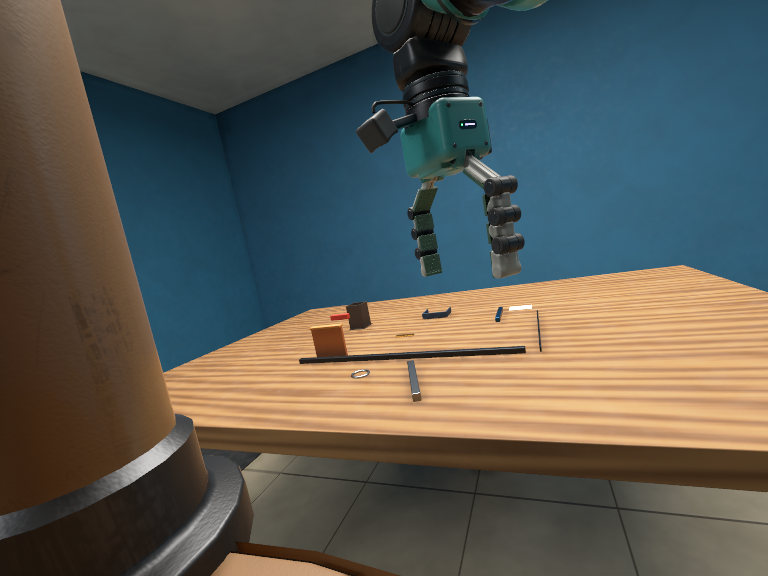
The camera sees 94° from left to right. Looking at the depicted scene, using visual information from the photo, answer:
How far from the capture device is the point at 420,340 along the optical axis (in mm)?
1016

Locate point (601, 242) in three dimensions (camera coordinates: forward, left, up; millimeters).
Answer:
(3288, -2005, 419)

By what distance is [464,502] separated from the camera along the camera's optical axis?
4.675 feet

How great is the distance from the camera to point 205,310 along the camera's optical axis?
13.535ft

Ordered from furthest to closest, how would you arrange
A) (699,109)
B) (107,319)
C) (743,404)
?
(699,109) → (743,404) → (107,319)

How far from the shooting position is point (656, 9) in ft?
9.351

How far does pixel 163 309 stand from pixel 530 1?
4.168m

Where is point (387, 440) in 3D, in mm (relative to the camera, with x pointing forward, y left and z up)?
(555, -5, -237)

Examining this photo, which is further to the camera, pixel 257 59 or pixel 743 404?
pixel 257 59

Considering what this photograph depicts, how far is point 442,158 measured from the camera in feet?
1.051

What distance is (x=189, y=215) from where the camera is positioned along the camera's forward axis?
408.7 cm

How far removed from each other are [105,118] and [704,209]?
540.8cm

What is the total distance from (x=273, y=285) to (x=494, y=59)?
3586 mm

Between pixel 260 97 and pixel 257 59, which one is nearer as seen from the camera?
pixel 257 59

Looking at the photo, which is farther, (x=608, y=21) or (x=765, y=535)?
(x=608, y=21)

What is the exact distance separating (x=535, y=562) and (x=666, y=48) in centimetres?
375.3

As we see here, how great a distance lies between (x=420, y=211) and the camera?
419 mm

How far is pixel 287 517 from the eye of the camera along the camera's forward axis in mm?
1528

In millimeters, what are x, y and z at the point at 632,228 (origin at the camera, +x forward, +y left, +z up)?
(3180, -2215, 530)

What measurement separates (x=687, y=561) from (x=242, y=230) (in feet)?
16.231

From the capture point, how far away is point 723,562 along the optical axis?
1020mm

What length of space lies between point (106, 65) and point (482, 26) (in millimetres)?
3455

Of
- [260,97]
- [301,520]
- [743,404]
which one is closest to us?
[743,404]
